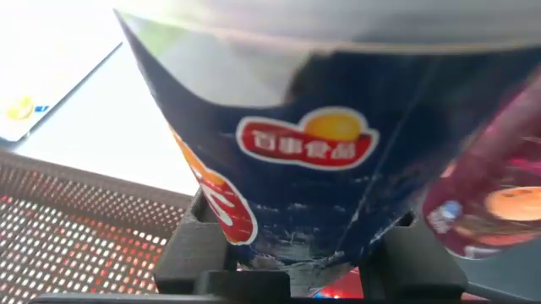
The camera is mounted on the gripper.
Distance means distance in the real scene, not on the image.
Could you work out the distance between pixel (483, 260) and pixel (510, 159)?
Going straight from pixel (483, 260) to pixel (510, 159) covers 4.6 inches.

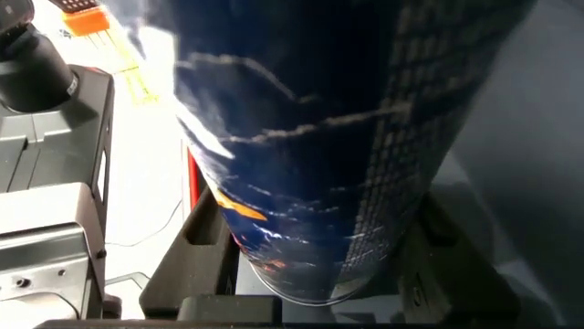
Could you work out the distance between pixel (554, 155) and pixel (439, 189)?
Going straight from pixel (554, 155) to pixel (439, 189) covers 2.8 inches.

